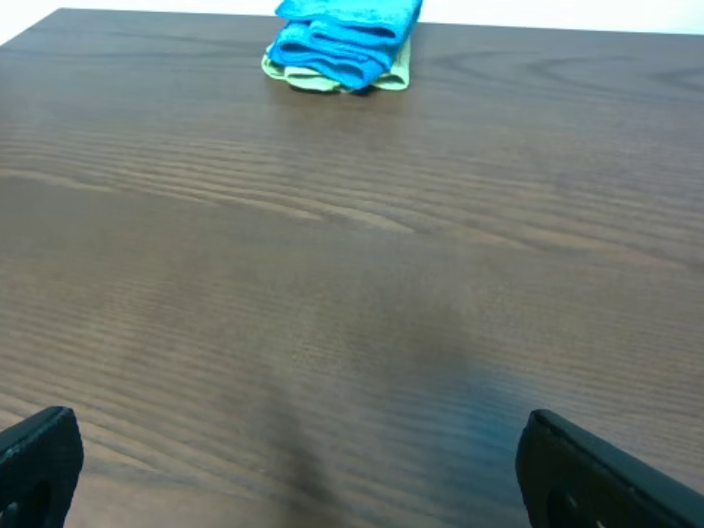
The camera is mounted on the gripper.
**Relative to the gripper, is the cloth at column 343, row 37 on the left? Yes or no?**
No.

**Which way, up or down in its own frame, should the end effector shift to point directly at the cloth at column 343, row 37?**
Up.

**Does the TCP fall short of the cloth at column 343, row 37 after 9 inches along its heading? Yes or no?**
Yes.

